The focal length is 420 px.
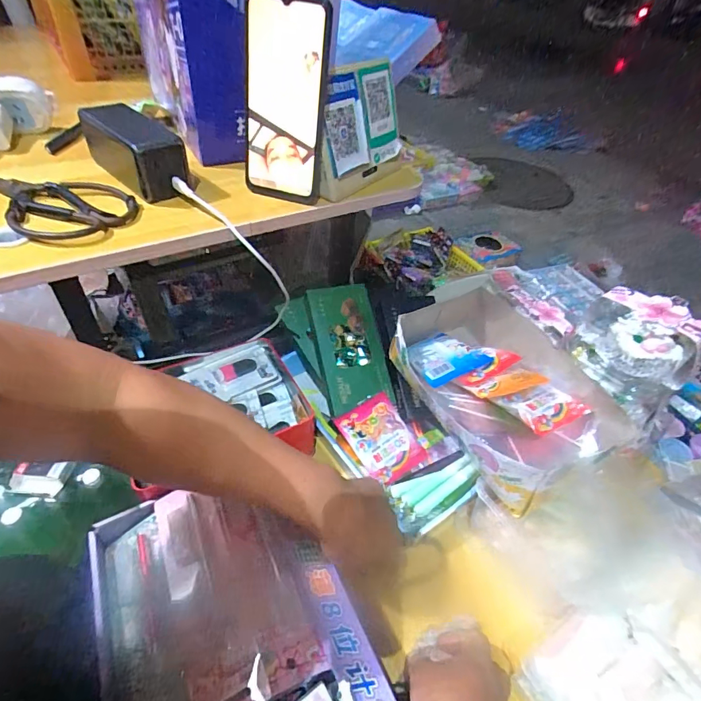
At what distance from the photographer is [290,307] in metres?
0.580

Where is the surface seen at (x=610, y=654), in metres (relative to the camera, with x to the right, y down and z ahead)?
(0.220, 0.257, 0.358)

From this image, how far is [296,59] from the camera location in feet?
1.188

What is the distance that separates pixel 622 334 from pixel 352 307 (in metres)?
0.327

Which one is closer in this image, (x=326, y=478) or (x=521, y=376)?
(x=326, y=478)

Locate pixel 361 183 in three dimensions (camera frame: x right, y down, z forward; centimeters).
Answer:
(1.2, -18.3, 46.4)

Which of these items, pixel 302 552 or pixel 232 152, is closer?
pixel 302 552

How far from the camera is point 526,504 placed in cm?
39.3

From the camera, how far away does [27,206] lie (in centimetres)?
37.2

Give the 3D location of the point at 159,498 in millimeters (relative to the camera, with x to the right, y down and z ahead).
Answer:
(-185, 143, 409)

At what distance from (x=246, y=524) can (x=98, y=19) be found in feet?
2.418

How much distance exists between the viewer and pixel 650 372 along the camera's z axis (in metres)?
0.478

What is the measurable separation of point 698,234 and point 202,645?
8.396ft

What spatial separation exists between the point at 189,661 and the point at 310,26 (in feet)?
1.670

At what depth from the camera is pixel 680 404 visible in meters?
1.178

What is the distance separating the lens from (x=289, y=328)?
0.585 m

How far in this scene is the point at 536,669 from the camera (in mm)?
355

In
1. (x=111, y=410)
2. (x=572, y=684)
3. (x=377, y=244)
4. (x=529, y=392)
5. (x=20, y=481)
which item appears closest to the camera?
(x=111, y=410)

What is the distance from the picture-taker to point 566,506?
45.4 centimetres

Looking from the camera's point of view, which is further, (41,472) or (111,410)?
(41,472)

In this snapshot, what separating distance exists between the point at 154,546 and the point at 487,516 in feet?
1.113

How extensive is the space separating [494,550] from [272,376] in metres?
0.318

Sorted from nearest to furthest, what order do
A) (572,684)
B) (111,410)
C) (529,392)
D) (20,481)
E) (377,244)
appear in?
(111,410), (572,684), (529,392), (20,481), (377,244)
